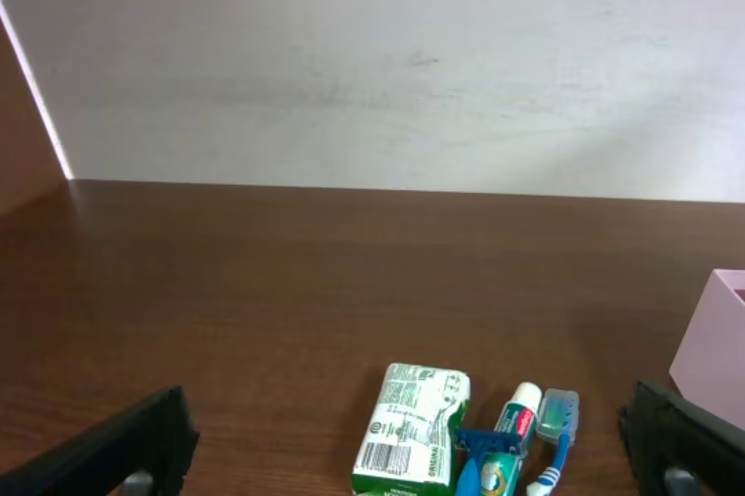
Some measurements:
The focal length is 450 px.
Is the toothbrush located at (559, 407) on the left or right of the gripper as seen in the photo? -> It's right for the toothbrush located at (559, 407).
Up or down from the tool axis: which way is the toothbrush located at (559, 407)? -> You'd move down.
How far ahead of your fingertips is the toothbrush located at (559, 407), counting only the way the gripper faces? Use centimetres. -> Something like 14.3 cm.
